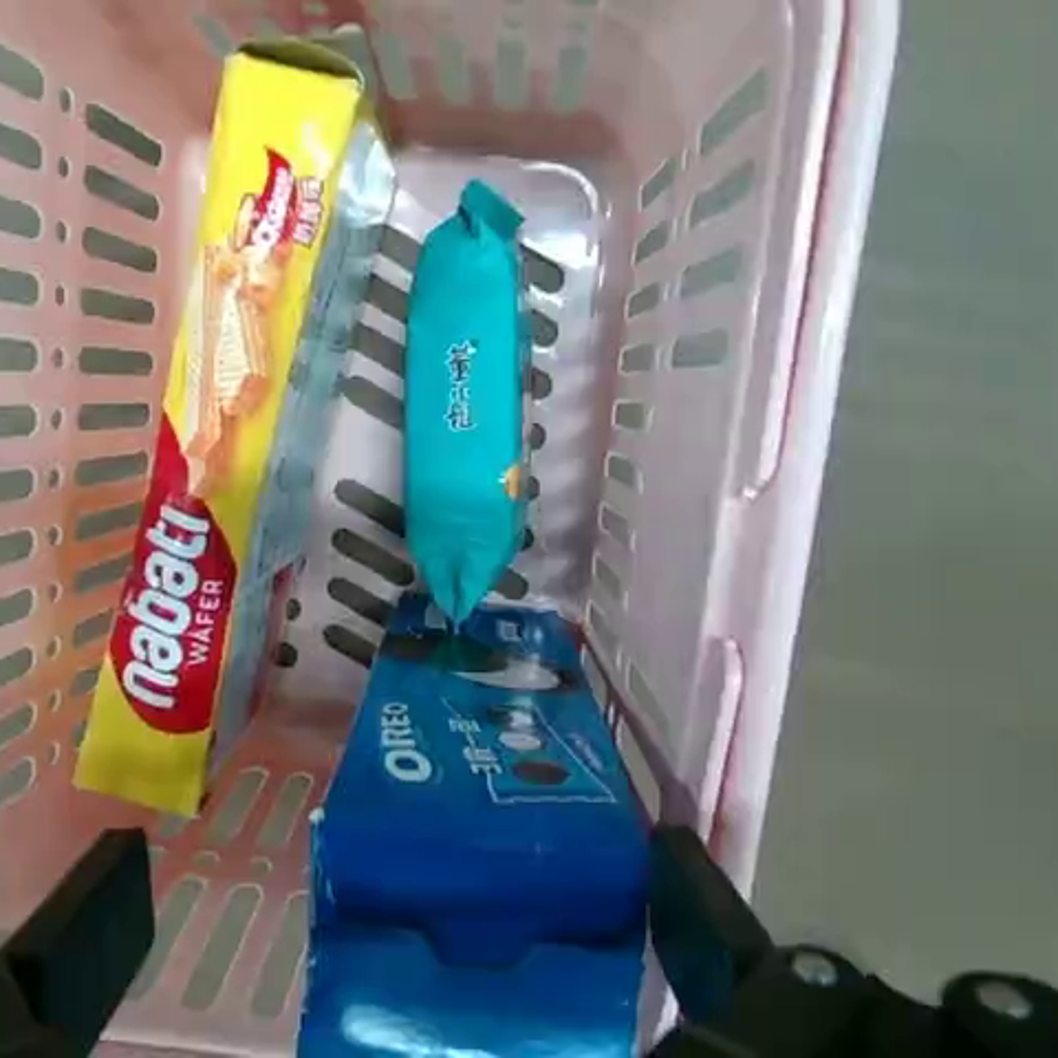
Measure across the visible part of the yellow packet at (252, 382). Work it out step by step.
True size ≈ 20.4 cm
Opposite edges: (162, 811), (324, 45)
Size in pixels = √((324 - 162)² + (811 - 45)²) = 783 px
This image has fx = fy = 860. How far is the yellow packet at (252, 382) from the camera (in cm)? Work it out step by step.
Distance from the camera = focal length · true size / size in pixels = 860 · 20.4 / 783 = 22.4 cm
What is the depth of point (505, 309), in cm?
24.9
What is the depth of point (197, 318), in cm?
20.7
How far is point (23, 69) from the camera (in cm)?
20.5
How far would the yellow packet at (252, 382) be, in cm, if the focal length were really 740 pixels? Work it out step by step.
Distance from the camera = focal length · true size / size in pixels = 740 · 20.4 / 783 = 19.3 cm
